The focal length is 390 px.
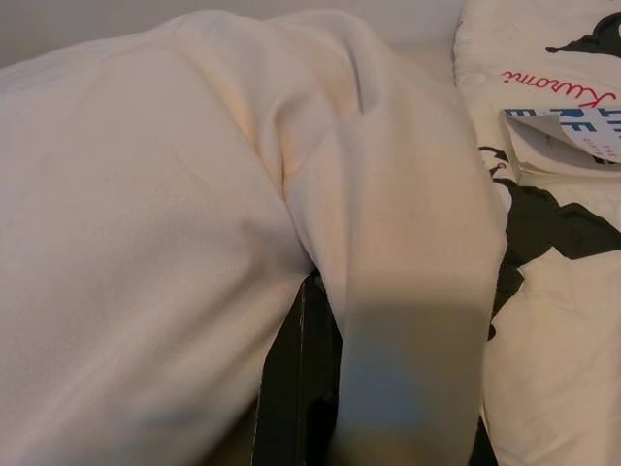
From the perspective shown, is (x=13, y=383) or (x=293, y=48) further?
(x=293, y=48)

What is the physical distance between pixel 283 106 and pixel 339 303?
6.9cm

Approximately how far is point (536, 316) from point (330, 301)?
0.356 metres

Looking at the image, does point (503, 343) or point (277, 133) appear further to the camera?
point (503, 343)

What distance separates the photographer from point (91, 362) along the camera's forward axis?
7.7cm

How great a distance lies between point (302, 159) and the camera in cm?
10.9

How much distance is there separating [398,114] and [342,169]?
22 mm

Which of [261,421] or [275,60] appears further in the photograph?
[275,60]

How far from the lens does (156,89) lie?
0.411ft

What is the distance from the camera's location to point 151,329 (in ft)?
0.261

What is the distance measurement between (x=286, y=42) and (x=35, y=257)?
0.103 m

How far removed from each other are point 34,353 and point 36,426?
0.014 metres

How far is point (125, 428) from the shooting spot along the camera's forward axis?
0.073m

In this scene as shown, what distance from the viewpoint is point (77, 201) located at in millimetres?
95

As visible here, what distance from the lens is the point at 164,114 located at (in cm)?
11.8

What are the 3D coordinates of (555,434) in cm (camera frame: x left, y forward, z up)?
(-19.1, 30.5, -16.2)

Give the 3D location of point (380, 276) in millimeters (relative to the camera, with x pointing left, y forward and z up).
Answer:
(-12, 70, -9)

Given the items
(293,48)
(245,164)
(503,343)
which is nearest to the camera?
(245,164)

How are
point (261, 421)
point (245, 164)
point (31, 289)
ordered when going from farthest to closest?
point (245, 164) > point (31, 289) > point (261, 421)

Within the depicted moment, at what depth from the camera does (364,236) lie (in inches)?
2.88

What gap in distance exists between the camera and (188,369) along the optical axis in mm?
79

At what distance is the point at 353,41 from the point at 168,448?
12.5 centimetres

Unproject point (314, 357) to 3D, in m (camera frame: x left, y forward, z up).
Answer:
(-0.001, 0.068, -0.023)
